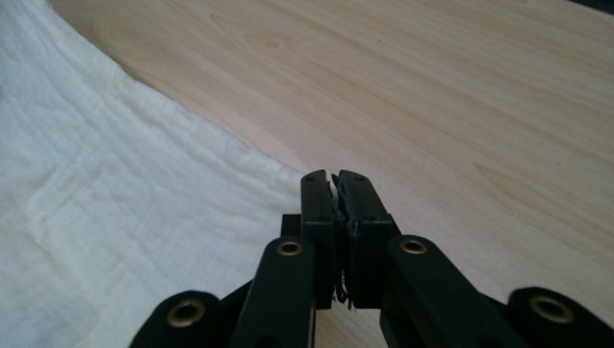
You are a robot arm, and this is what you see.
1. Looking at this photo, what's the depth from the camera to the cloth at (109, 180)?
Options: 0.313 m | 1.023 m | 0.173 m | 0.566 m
0.173 m
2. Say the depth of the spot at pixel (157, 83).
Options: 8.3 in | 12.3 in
8.3 in
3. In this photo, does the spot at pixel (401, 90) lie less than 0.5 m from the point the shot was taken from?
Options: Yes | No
Yes
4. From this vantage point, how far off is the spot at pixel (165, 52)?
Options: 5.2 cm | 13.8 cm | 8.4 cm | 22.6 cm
22.6 cm
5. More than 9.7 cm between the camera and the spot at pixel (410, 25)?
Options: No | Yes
Yes
